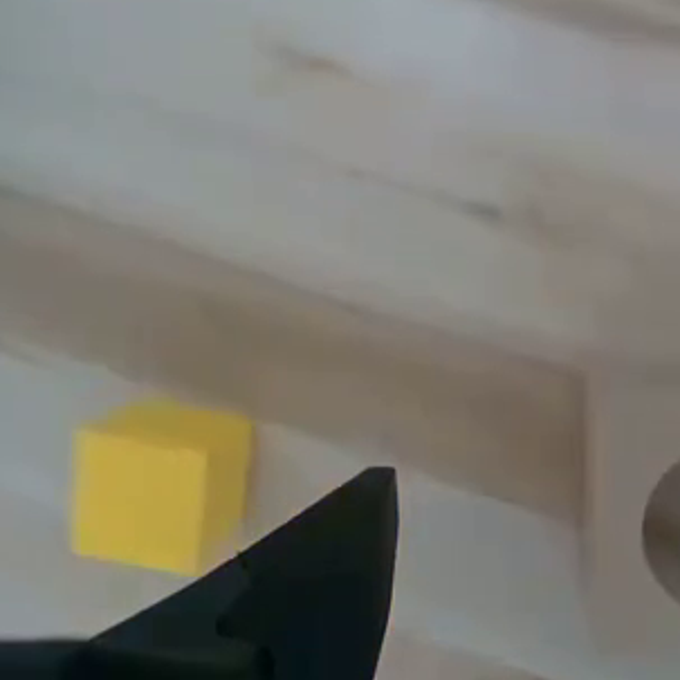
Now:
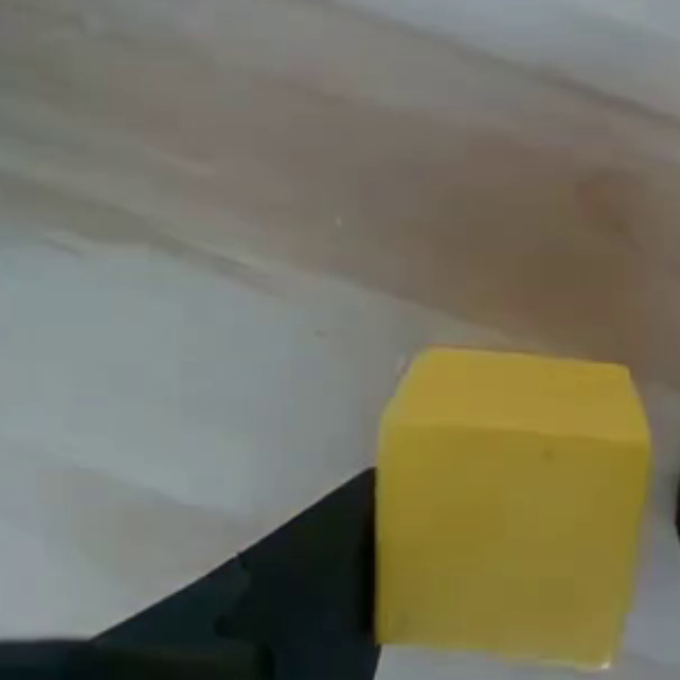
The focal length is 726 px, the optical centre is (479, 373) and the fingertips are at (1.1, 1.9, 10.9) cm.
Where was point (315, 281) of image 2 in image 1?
[79, 366]
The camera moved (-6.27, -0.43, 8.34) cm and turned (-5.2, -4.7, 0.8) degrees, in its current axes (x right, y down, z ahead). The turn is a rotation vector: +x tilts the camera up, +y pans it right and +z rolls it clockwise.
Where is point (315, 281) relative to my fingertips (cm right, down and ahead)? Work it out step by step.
Match in image 1: (79, 366)
Lens distortion: small
Without the rotation = (79, 366) rotated by (5.2, 4.7, -0.8) degrees = (151, 306)
Shift in x = 151 - 315 = -164 px
Pixels from centre = 151 - 479 = -328 px
Depth = (focal length · move right - pixels from centre · move ahead) / shift = (726 · (-6.27) - (-328) · 8.34) / (-164) = (-4552.02 - (-2735.52)) / (-164) = -1816.5 / (-164) = 11.1 cm
Right of the camera = (x - centre x) · depth / focal length = (315 - 479) · 11.1 / 726 = -2.5 cm
Down from the camera = (y - centre y) · depth / focal length = (281 - 373) · 11.1 / 726 = -1.4 cm
From the fingertips = (right, down, depth) - fingertips = (-2.5, -1.4, 11.1) - (1.1, 1.9, 10.9) = (-3.6, -3.3, 0.2) cm
If I closed now, would that point be between the fingertips? no
